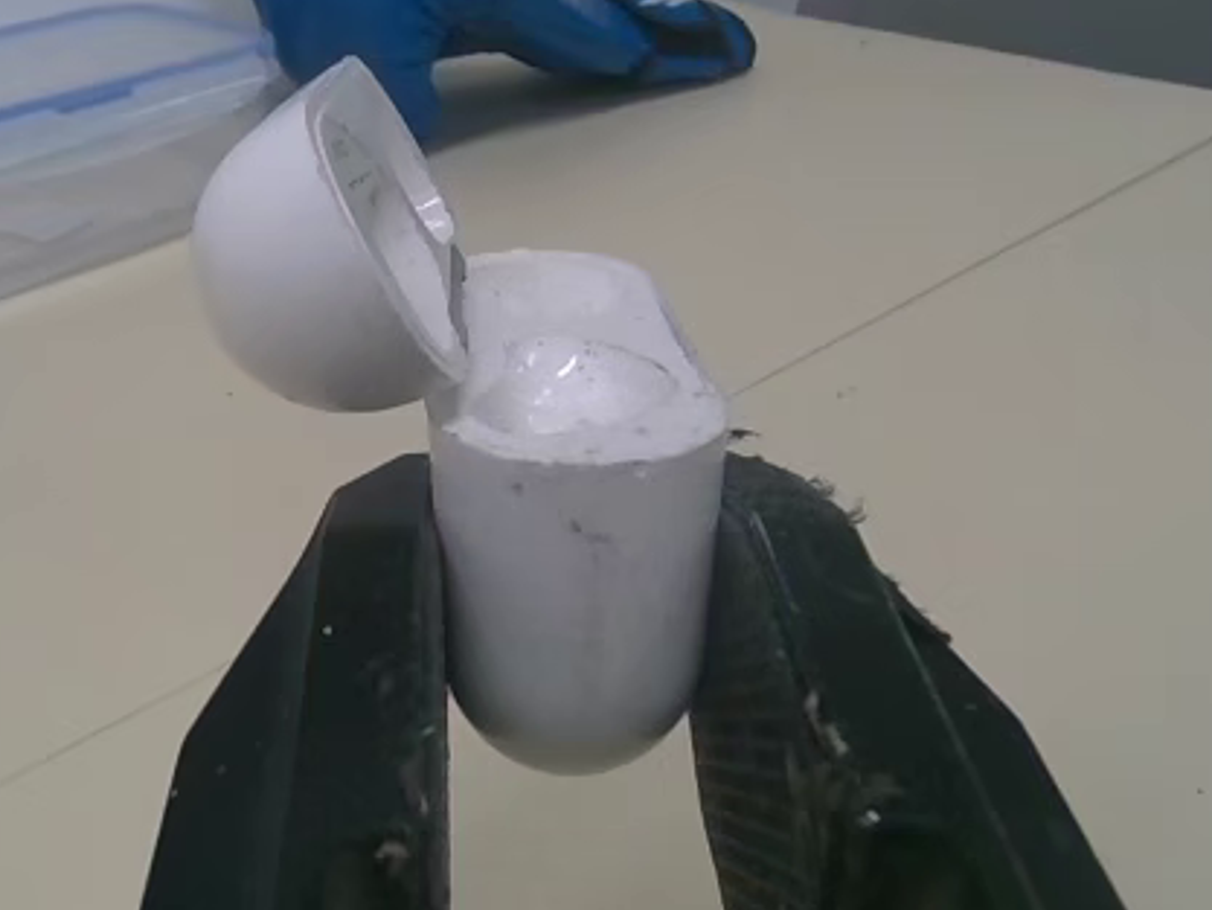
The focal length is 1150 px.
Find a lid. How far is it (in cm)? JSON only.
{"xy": [315, 248], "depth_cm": 7.0}
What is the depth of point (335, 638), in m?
0.068
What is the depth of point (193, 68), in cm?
47.8
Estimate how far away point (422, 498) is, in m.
0.082
